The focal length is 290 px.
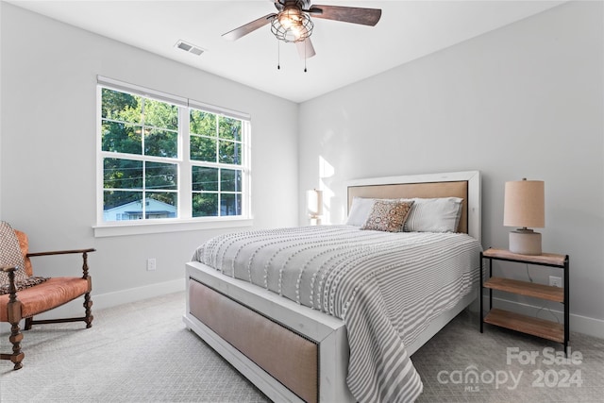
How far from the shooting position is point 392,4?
241 centimetres

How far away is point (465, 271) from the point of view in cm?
232

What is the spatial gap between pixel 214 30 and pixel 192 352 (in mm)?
2847

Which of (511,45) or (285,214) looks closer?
(511,45)

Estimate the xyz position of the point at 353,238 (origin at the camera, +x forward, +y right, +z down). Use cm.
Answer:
(224, 40, 29)

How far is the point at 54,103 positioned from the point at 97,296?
1.86 meters

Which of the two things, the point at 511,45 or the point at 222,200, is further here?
the point at 222,200

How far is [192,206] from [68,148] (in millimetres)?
1372

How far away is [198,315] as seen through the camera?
2.19m

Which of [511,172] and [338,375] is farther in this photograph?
[511,172]

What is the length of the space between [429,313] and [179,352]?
1.71 m

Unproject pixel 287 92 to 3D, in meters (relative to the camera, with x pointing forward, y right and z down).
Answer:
(4.42, -0.23, -1.67)

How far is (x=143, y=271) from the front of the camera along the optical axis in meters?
3.16

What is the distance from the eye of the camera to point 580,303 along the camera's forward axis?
236cm

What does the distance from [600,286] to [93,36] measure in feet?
16.4

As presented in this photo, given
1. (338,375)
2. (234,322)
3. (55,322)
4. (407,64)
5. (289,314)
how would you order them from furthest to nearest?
(407,64)
(55,322)
(234,322)
(289,314)
(338,375)

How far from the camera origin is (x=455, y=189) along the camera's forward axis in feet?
9.60

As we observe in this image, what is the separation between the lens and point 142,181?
3232 millimetres

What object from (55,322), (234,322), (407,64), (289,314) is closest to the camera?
(289,314)

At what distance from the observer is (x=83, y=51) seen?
2.77 m

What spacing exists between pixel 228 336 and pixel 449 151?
9.23ft

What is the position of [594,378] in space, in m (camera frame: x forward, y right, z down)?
(1.71, 1.75, 1.06)

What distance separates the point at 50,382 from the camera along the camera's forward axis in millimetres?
1688
